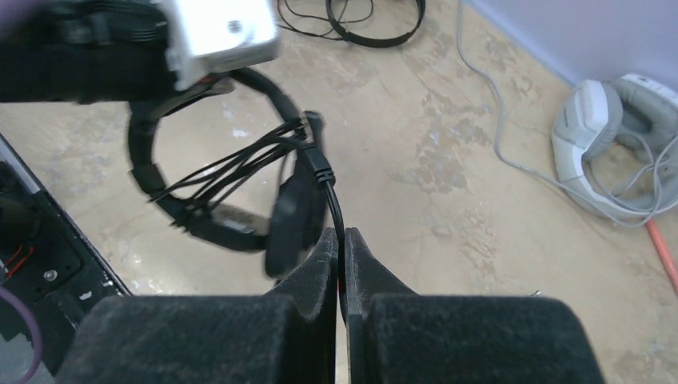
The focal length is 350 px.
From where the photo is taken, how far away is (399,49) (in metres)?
0.58

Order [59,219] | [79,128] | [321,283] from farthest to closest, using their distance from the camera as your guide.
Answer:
[79,128]
[59,219]
[321,283]

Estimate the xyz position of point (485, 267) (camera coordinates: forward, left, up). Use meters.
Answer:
(0.486, -0.197, -0.098)

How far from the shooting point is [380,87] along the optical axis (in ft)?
1.82

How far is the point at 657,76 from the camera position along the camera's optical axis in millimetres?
488

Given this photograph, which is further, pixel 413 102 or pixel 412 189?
pixel 413 102

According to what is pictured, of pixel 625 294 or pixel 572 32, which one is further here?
pixel 572 32

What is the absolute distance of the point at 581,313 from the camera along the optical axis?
1.563ft

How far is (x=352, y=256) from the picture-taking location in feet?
0.35

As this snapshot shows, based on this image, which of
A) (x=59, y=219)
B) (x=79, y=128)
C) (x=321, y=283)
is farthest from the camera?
(x=79, y=128)

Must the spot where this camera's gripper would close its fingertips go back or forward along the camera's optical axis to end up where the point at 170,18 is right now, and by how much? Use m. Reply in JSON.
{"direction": "forward", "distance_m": 0.033}

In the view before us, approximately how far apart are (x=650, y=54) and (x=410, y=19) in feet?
1.15

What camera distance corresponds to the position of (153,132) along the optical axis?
11.07 inches

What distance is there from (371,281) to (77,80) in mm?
198

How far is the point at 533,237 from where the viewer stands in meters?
0.50

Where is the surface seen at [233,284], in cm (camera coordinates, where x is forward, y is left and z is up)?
(46.1, 15.0, -11.5)

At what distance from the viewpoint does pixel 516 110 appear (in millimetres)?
559

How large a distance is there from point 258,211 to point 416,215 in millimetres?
225

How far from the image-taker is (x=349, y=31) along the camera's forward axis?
552 mm

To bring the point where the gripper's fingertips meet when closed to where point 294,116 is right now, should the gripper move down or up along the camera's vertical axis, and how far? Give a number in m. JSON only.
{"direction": "up", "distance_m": 0.080}

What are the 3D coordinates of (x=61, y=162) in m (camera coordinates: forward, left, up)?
(0.493, 0.409, 0.051)

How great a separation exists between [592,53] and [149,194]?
25.18 inches

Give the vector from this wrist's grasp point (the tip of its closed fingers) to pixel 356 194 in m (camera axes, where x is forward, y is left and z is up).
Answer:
(0.355, -0.018, 0.021)

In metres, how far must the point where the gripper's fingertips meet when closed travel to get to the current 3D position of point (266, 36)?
0.11

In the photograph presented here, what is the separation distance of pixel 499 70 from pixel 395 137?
222 millimetres

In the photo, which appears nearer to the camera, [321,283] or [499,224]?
[321,283]

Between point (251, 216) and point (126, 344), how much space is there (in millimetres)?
285
